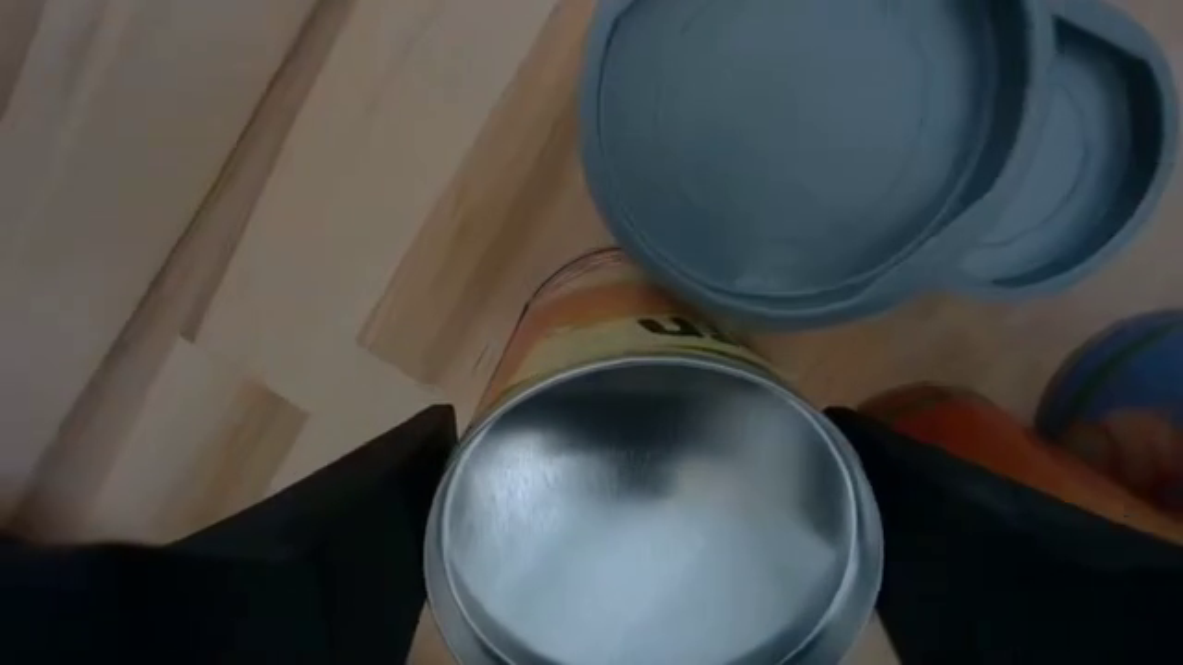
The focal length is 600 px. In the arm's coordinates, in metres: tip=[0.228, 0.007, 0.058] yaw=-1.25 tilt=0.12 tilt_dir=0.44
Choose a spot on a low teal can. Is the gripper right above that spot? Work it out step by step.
Low teal can: at (1111, 407)
Where the gripper would land: (651, 443)
Error right in the image ≈ 0.127 m
Error up in the image ≈ -0.011 m, ignoring height (the point only appears above the landing spot because of the viewpoint)
Image right, in the arm's axes = (cos(yaw), sin(yaw)) = (cos(-1.25), sin(-1.25)) = (0.315, -0.949)
Image up, in the arm's axes = (-sin(yaw), cos(yaw)) = (0.949, 0.315)
Move = error right × image right + error up × image up = 0.127 × (0.315, -0.949) + (-0.011) × (0.949, 0.315) = (0.030, -0.124) m
Target = tip + move = (0.228, 0.007) + (0.030, -0.124) = (0.258, -0.117) m
Distance to move = √(0.030² + (-0.124)²) = 0.128 m
Lined up (within 0.02 m)? 0.128 ≥ 0.02, so no
